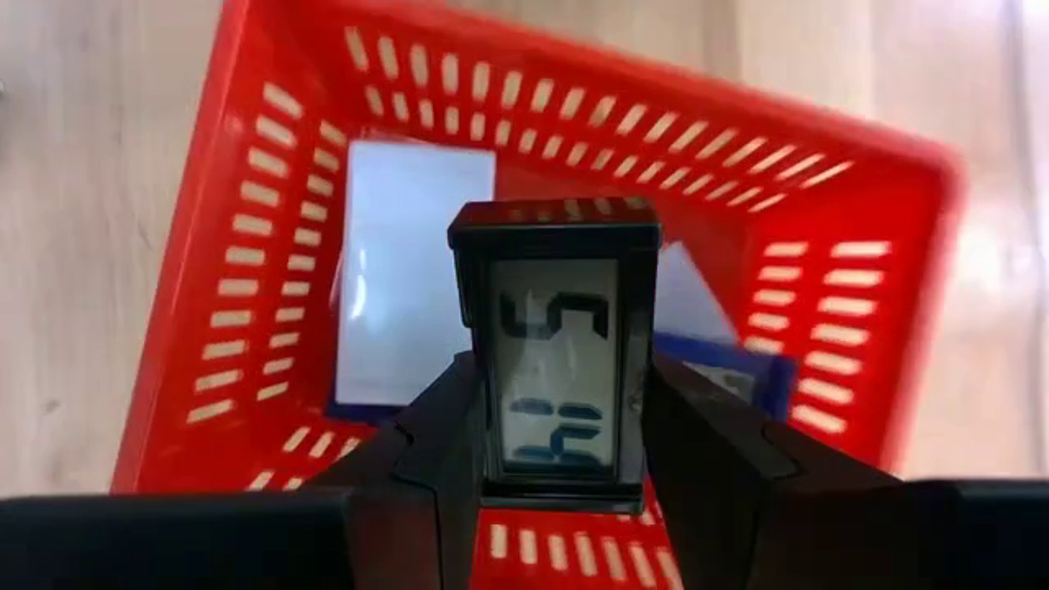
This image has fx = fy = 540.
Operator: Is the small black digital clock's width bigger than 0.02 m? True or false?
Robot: true
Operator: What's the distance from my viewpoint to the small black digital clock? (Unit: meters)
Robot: Close to 0.088 m.
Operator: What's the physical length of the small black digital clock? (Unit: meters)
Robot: Roughly 0.060 m.
